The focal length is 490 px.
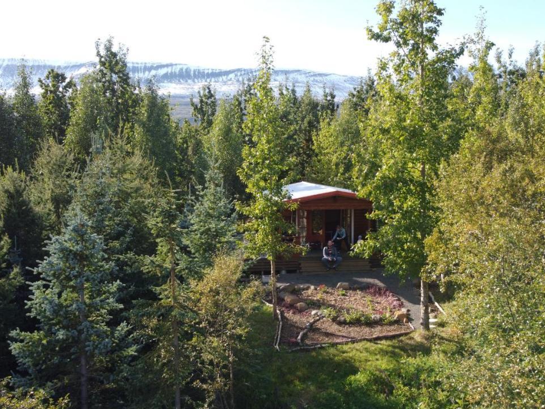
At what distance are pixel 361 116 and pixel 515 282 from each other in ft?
30.3

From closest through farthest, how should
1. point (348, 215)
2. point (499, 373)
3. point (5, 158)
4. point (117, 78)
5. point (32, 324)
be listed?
point (499, 373)
point (32, 324)
point (348, 215)
point (5, 158)
point (117, 78)

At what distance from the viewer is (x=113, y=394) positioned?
13.7 metres

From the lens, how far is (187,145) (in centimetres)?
4665

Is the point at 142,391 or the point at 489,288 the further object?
the point at 142,391

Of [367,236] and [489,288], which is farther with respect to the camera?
[367,236]

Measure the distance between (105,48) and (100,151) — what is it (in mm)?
28297

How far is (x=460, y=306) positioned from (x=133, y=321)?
8.78 m

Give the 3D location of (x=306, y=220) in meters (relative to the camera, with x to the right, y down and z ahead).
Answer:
(1.93, 0.89, 27.80)

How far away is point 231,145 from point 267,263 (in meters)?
16.1

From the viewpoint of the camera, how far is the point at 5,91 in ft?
126

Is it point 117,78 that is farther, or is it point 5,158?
point 117,78

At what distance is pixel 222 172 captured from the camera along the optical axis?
38245 mm

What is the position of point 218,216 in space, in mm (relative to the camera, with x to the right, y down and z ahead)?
(-2189, 475, 19841)

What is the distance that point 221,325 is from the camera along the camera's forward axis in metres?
14.3

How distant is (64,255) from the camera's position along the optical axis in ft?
40.5

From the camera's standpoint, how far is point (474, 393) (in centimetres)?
968

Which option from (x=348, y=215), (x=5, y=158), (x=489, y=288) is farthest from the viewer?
(x=5, y=158)

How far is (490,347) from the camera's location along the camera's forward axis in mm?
10889

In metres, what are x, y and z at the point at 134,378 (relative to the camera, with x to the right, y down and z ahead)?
(-3.60, 4.55, 12.71)

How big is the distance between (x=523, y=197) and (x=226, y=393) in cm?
1071

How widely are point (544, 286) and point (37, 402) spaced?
1088cm

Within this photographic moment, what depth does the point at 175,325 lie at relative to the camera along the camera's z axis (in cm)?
1282
